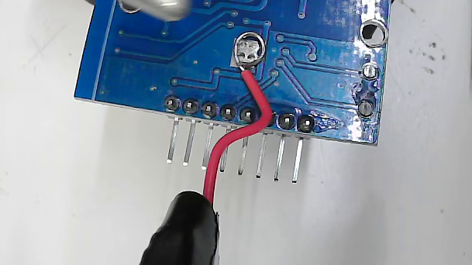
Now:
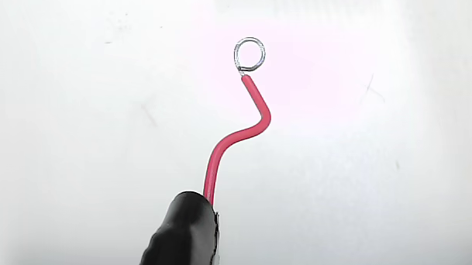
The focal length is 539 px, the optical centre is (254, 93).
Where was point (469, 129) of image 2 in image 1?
out of view
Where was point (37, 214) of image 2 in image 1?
out of view
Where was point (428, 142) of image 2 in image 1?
out of view
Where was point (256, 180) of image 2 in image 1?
out of view
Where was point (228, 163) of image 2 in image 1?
out of view
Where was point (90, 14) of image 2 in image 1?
out of view
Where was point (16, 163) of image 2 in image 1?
out of view
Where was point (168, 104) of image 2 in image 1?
out of view
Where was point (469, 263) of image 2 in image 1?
out of view
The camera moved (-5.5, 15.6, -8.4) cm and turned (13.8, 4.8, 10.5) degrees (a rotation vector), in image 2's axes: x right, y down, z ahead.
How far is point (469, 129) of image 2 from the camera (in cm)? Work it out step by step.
Match in image 1: out of view, so can't triangulate
Depth ≈ 25.1 cm
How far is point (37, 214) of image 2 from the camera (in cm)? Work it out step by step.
Match in image 1: out of view, so can't triangulate
Depth ≈ 23.5 cm
